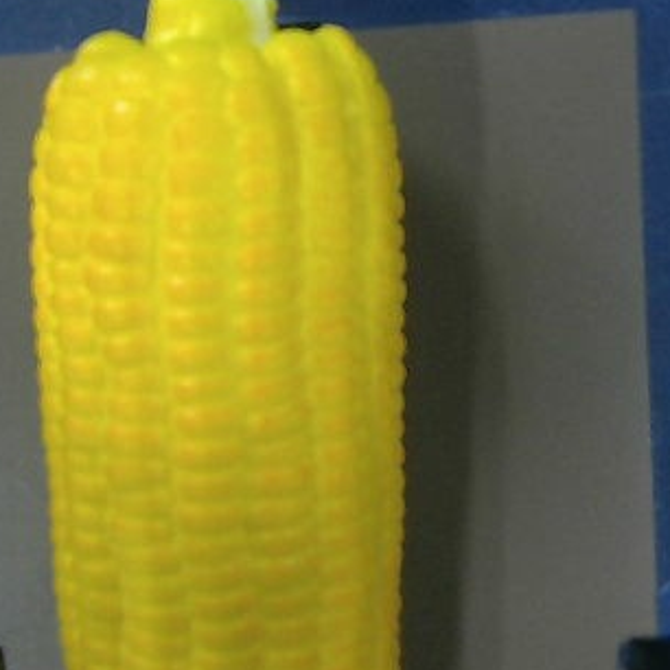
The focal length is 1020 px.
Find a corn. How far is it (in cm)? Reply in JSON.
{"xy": [217, 259], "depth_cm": 11.9}
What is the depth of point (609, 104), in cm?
16.4
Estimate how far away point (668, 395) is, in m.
0.171
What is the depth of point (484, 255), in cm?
16.6
